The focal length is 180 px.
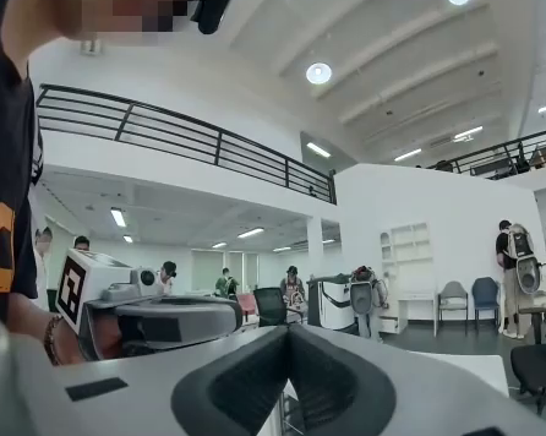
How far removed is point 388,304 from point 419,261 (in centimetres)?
91.9

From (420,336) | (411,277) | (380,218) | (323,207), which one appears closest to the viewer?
(420,336)

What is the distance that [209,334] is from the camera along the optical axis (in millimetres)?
121

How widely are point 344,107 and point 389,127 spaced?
1484mm

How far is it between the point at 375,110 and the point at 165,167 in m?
4.956

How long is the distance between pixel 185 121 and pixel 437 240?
14.496 feet

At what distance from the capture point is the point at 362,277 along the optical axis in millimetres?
2401

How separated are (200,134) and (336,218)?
10.428 feet

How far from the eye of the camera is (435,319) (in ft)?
6.433

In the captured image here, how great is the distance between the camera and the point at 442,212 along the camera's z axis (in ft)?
7.757

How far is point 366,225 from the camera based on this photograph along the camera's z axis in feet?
11.107

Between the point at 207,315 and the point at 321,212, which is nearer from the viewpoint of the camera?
the point at 207,315

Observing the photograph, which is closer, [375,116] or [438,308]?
[438,308]

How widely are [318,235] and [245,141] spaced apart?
2.285m

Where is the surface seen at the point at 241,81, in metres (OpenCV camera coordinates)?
(-0.688, -2.802, 3.371)

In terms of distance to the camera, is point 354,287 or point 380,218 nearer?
point 354,287

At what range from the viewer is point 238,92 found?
3.321 metres

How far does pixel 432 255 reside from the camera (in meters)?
2.346

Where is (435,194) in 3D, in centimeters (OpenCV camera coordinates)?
(279.8, -47.7, 251.2)

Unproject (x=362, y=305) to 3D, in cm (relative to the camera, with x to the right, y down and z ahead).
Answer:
(126.0, 123.5, 224.0)

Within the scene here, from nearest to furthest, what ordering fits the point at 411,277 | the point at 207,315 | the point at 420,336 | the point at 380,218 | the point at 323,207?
the point at 207,315, the point at 420,336, the point at 411,277, the point at 380,218, the point at 323,207

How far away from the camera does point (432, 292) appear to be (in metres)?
2.177

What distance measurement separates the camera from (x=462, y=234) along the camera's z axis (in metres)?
2.061
